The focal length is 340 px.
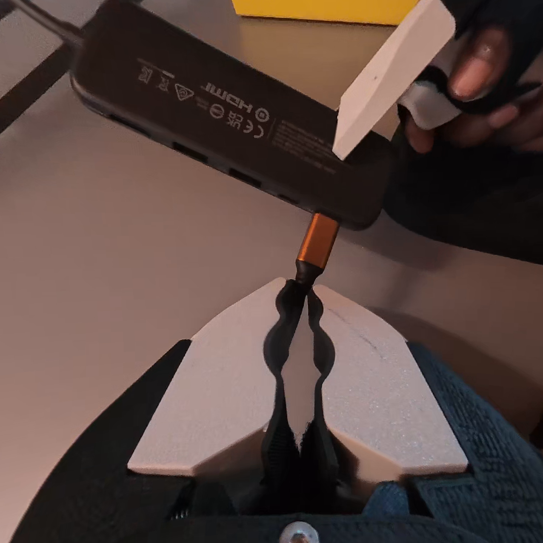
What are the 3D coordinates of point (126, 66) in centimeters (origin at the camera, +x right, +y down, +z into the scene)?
(-5.1, -7.3, 13.9)

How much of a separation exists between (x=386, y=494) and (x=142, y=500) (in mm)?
42

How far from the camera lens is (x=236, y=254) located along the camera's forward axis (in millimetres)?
229

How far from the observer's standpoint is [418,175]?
0.684 feet

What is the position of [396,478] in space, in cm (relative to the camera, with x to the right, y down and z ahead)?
(2.3, 3.8, 5.6)

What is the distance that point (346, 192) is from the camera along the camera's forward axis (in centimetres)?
13.8

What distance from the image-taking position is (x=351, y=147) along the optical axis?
0.13 metres

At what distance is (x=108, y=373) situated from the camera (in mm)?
201

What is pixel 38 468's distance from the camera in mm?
179

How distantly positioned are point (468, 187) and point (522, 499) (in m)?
0.18

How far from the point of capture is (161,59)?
14.0 cm

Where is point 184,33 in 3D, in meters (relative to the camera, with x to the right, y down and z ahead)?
(-0.030, -0.087, 0.143)

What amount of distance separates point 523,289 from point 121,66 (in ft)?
0.69

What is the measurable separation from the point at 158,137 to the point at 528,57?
5.66 inches

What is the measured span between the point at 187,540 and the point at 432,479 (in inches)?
1.66

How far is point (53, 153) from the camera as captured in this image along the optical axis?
0.33 m

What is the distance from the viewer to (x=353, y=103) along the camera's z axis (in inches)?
5.22
